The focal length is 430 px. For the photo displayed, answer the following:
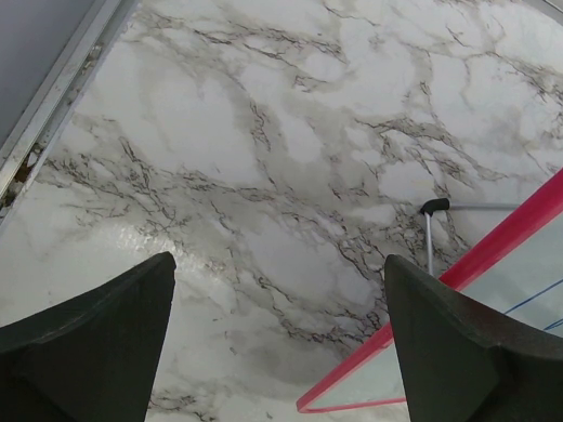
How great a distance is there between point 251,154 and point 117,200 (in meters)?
0.11

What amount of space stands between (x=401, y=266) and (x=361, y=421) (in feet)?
0.80

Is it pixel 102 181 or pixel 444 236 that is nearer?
pixel 102 181

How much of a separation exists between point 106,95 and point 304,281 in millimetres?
206

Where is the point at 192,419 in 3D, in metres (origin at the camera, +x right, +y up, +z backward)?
(-0.062, -0.145, -0.296)

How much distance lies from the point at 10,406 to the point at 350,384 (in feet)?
0.67

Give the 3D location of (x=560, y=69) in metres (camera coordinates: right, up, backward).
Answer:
(0.295, 0.149, -0.433)

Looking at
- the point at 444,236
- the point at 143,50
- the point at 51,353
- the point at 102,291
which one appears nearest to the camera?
the point at 51,353

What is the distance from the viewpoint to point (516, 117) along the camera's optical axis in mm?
408

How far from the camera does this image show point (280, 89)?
354mm

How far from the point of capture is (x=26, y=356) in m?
0.07

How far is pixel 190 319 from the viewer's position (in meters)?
0.31

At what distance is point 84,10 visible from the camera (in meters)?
0.35

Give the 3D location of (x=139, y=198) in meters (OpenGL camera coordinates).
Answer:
(-0.103, 0.009, -0.313)

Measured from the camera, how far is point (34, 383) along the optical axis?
7.2 cm

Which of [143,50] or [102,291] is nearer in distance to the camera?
[102,291]

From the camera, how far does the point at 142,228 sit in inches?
12.21

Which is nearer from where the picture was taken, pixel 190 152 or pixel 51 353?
pixel 51 353

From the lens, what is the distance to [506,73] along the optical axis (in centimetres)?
41.5

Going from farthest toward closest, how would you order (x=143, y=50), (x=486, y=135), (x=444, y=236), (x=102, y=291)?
(x=486, y=135), (x=444, y=236), (x=143, y=50), (x=102, y=291)

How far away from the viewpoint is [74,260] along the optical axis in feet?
0.97

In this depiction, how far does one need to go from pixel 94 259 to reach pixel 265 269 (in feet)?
0.40

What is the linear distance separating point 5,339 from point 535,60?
50.3 cm
